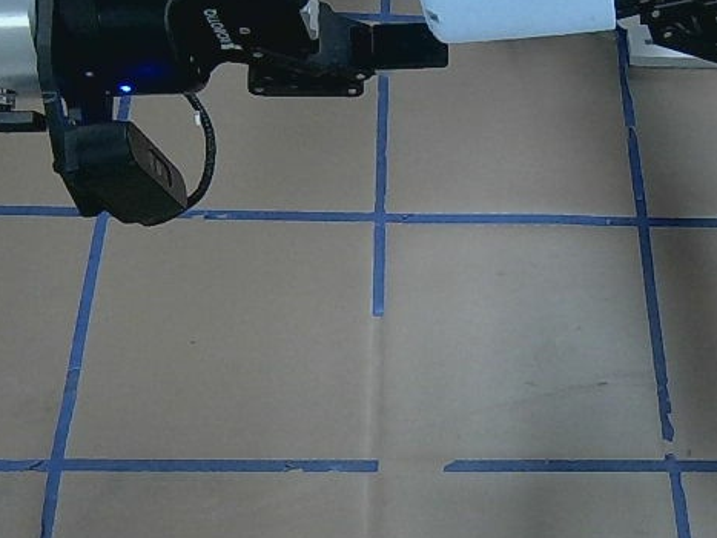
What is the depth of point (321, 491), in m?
0.84
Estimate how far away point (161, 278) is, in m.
0.93
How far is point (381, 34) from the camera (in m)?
0.54
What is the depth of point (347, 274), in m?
0.94
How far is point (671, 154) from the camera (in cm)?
102.5
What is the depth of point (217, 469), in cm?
84.4
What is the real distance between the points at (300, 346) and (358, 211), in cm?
14.8
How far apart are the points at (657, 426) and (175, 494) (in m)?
0.39
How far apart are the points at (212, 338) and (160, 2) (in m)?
0.48
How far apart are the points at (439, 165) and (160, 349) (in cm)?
30.4
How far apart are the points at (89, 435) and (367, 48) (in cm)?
46.9
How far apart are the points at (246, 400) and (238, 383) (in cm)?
1.9
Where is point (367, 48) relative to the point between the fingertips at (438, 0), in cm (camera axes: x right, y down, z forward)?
-3.6, 1.1, 4.5
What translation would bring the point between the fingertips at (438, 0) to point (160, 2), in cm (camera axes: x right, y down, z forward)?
-11.9, 1.0, -3.1
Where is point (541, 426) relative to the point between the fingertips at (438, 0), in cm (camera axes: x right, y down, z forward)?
7.6, 23.8, 38.2
